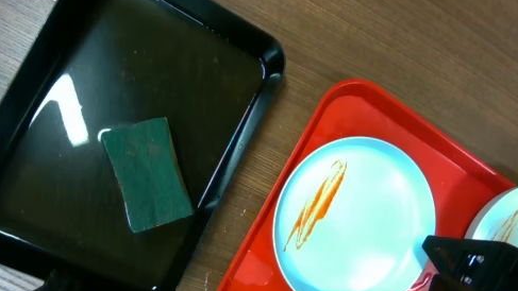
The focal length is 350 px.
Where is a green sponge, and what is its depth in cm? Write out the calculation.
Position in the image: (137, 143)
Edge pixels: (132, 125), (161, 224)
Size in the image = √((161 − 132)² + (224 − 125)²) = 103 px
Actual size ≈ 8.8 cm
Distance from the camera = focal length × actual size / size in the image = 350 × 8.8 / 103 = 29.9 cm
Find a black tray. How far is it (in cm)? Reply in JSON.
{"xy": [144, 54], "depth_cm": 32.0}
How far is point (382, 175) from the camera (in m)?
0.379
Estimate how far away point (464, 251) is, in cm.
30.8
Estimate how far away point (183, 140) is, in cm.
33.0
